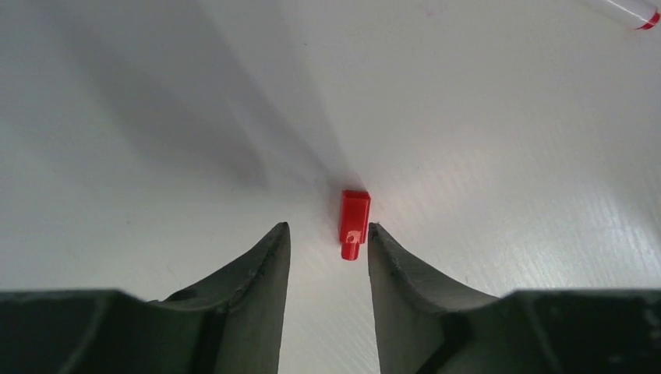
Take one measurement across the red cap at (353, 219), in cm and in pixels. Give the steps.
Actual size ≈ 3.7 cm
Edge pixels: (350, 260), (356, 190)
Apparent size = √((356 − 350)² + (260 − 190)²) = 70 px
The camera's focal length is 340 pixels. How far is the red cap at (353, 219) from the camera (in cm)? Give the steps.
Distance = focal length × actual size / apparent size = 340 × 3.7 / 70 = 18.0 cm
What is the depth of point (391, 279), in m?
0.089
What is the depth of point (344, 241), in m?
0.167
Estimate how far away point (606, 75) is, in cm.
15.3
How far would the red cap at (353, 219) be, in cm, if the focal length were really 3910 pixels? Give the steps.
Distance = focal length × actual size / apparent size = 3910 × 3.7 / 70 = 206.7 cm
